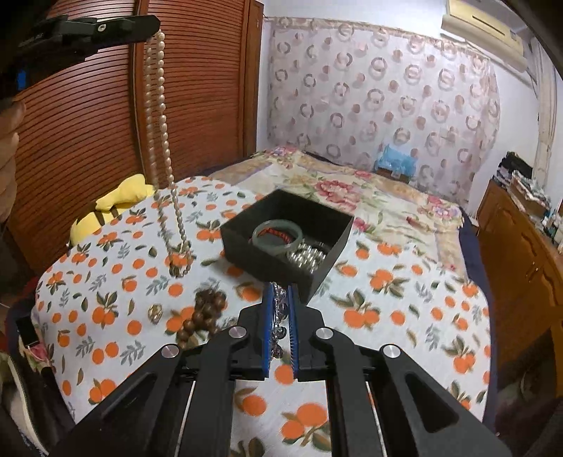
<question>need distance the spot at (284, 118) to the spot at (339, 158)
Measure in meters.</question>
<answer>0.71</answer>
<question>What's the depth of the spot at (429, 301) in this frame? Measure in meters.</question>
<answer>0.24</answer>
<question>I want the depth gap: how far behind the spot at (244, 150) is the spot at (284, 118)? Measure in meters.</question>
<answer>0.64</answer>
